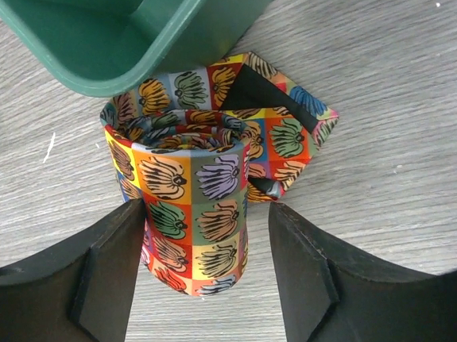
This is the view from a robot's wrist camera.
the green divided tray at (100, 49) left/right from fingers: Left: 4.2 cm.
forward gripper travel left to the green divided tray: 4.4 cm.
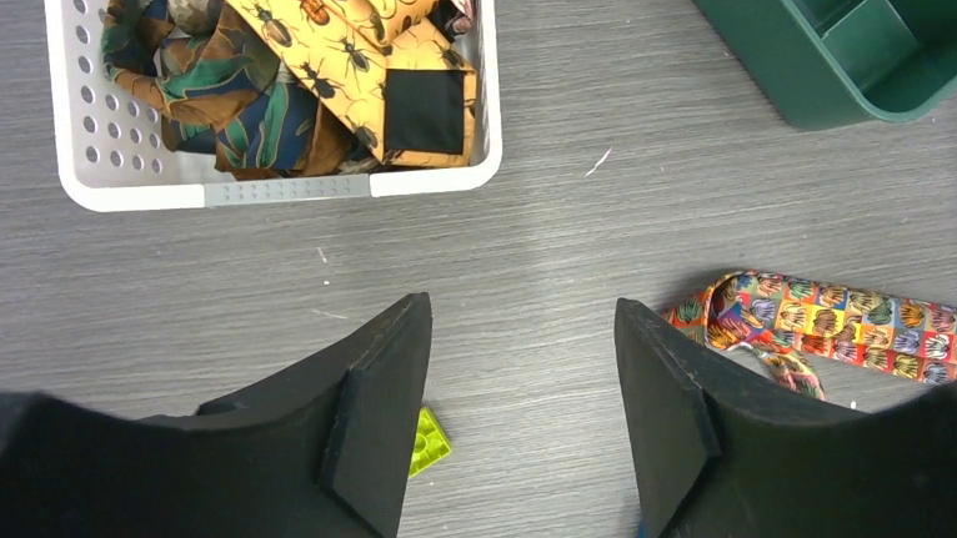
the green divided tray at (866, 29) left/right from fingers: Right: 23.2 cm.
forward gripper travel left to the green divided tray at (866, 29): 25.9 cm.
